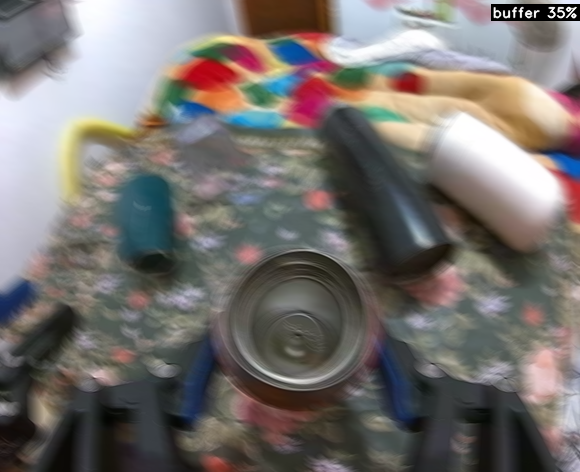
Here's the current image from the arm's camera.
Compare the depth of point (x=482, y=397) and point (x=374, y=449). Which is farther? point (x=374, y=449)
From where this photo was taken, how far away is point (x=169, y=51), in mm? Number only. 1371
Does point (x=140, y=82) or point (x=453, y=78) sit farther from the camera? point (x=140, y=82)
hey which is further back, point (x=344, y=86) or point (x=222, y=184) point (x=344, y=86)
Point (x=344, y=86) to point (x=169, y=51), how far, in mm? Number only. 1504
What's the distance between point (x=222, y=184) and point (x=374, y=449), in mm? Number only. 287
